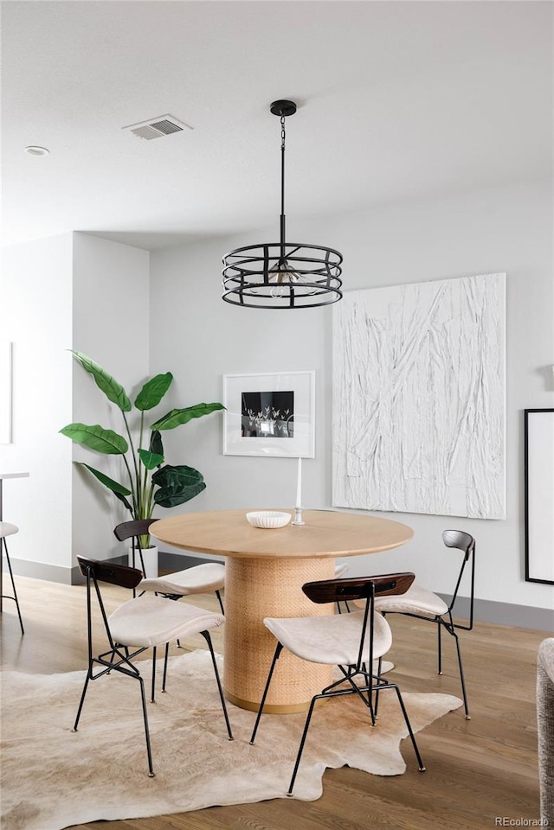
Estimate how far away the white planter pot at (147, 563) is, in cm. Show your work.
Edge pixels: (150, 546), (150, 578)
True size ~ 26.6 cm
Size in the image = 578 - 546 = 32 px
Focal length ~ 670 px
Distance from the camera = focal length * true size / size in the image = 670 * 26.6 / 32 = 556.9 cm
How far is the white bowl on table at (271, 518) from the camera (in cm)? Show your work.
Edge pixels: (246, 519), (291, 519)
True size ~ 21.1 cm
Size in the image = 291 - 246 = 45 px
Distance from the camera = focal length * true size / size in the image = 670 * 21.1 / 45 = 314.2 cm
